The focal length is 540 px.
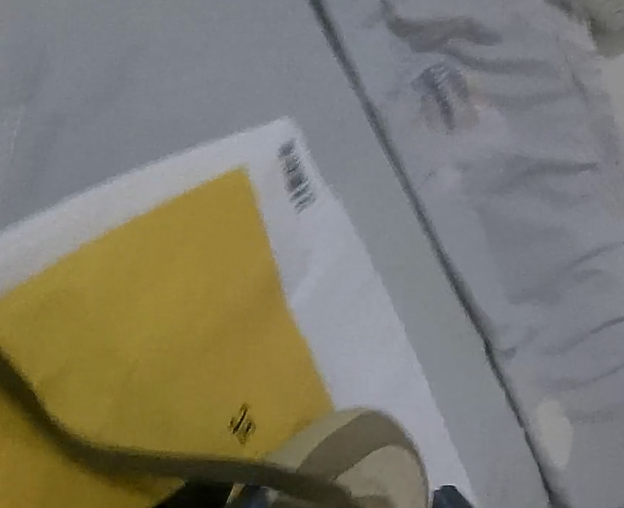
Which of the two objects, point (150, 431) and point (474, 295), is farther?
point (474, 295)

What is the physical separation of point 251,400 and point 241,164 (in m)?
0.095

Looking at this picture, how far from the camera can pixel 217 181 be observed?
0.204 m

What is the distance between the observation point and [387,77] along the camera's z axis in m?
0.489

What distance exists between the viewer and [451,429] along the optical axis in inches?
15.49

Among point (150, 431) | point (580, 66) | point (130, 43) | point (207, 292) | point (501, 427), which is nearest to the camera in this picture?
point (150, 431)

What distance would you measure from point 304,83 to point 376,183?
0.099 metres

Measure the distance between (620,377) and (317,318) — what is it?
2.182 feet

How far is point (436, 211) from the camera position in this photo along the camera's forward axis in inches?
20.00

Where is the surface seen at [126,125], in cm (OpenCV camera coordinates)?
(-7.3, -5.4, 20.4)

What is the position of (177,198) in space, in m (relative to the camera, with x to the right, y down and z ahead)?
(-0.046, -0.020, 0.184)

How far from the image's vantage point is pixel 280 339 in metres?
0.229

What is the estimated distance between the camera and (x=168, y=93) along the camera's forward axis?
0.233 metres

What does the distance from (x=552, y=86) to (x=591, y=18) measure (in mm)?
444

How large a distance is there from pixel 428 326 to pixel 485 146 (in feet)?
1.031

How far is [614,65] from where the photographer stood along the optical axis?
39.49 inches

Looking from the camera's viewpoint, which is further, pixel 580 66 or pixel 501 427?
pixel 580 66

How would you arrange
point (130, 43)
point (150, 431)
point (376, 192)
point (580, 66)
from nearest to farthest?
point (150, 431)
point (130, 43)
point (376, 192)
point (580, 66)

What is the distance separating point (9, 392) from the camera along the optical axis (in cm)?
11.7

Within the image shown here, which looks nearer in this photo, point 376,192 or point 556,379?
point 376,192

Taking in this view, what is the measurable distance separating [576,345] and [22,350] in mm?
737

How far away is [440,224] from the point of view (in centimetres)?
50.7

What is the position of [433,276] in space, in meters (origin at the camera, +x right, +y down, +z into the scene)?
(0.104, 0.018, 0.461)
